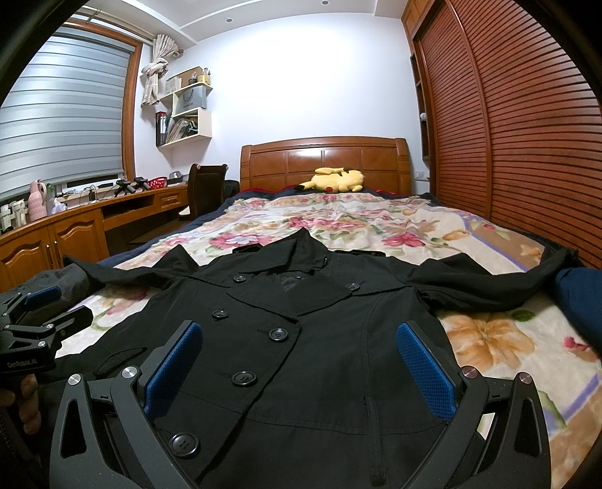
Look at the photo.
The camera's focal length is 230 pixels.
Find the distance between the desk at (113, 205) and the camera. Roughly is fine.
Approximately 106 cm.
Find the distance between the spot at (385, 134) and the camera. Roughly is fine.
Approximately 168 cm.
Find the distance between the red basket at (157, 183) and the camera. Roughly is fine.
Approximately 154 cm.
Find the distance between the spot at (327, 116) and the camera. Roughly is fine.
Approximately 170 cm.
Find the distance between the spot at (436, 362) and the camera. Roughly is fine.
Approximately 7 cm.
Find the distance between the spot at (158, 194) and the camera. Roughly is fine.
Approximately 141 cm.
